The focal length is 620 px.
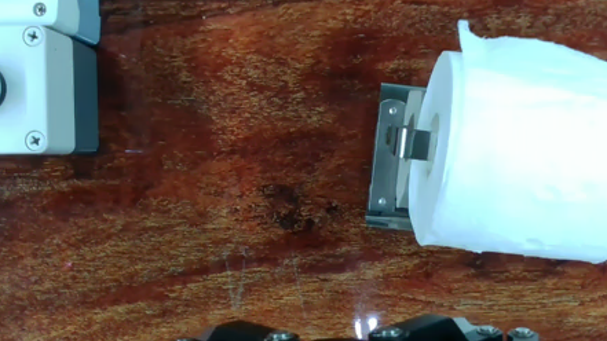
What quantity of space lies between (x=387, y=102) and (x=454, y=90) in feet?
0.36

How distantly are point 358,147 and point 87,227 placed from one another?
0.20 metres

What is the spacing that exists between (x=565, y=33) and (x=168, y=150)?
0.972ft

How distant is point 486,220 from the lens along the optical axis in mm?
338

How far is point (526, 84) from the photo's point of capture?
1.086ft

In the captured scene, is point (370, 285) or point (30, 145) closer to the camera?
point (30, 145)

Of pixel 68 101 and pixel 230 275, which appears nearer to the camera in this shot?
pixel 68 101

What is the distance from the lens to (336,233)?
0.45 meters

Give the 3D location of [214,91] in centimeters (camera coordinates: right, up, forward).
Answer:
(-6.4, 5.7, 44.9)

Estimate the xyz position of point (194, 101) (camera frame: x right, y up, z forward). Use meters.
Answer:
(-0.078, 0.050, 0.449)

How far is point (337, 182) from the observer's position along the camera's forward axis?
0.45 meters

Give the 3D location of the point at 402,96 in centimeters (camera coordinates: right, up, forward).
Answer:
(7.0, 5.2, 43.6)

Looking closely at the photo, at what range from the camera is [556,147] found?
0.32 meters

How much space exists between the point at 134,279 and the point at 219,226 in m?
0.07

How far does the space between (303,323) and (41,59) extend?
0.805ft

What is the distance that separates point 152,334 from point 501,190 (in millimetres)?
272

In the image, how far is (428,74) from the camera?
17.40 inches

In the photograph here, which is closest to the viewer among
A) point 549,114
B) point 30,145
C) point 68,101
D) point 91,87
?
point 549,114

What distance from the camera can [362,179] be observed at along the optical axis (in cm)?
44.6

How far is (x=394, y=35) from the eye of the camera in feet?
1.45

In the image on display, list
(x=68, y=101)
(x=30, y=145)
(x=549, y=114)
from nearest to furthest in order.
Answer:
1. (x=549, y=114)
2. (x=30, y=145)
3. (x=68, y=101)

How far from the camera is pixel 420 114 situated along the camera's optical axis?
42.5 cm

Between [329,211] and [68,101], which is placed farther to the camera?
[329,211]
